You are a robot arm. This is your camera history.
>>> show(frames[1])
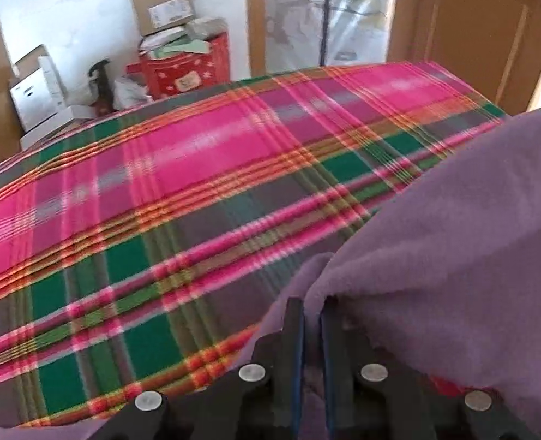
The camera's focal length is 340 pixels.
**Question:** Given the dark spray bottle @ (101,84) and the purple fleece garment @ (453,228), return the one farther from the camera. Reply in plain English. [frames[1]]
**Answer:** The dark spray bottle.

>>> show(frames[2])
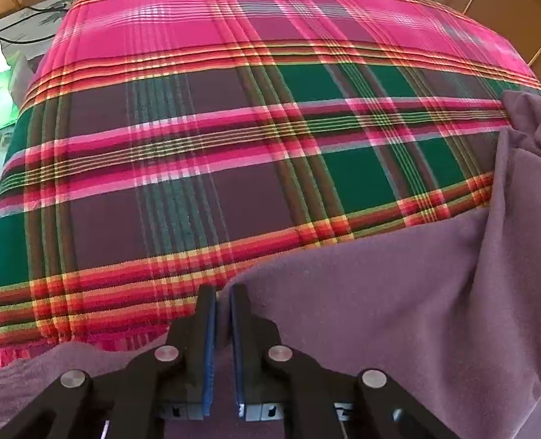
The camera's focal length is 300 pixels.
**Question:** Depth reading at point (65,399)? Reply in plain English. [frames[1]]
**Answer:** That's 6.6 in.

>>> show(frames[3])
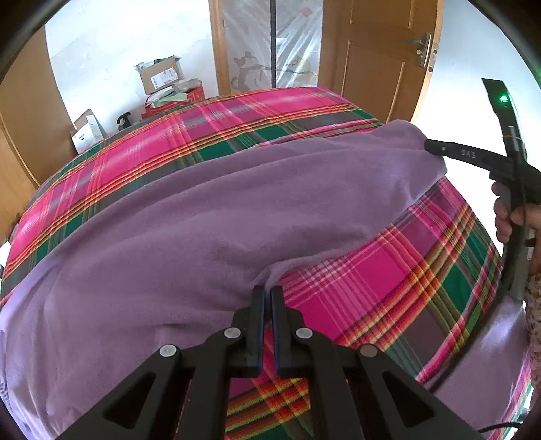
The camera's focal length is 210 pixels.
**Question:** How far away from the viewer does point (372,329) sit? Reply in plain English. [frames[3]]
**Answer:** Close to 4.6 in.

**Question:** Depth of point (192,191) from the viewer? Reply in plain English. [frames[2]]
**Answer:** 5.7 in, roughly.

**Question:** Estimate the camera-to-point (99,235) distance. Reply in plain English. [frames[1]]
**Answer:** I'd estimate 10.1 in.

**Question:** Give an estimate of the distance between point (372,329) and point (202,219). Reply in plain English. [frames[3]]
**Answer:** 5.8 in or so.

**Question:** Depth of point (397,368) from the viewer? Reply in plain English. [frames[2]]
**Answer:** I'd estimate 4.6 in.

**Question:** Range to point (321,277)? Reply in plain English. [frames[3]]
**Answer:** 5.5 in, roughly.

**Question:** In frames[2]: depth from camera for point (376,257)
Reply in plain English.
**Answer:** It's roughly 5.4 in from the lens.

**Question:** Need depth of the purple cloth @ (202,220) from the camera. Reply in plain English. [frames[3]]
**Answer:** 5.9 in or so.

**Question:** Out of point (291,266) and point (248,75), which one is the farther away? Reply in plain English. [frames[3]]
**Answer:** Looks like point (248,75).

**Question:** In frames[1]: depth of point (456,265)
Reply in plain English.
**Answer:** It's roughly 4.5 in from the lens.

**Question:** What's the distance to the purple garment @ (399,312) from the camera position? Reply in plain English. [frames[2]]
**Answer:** Looks like 5.1 in.

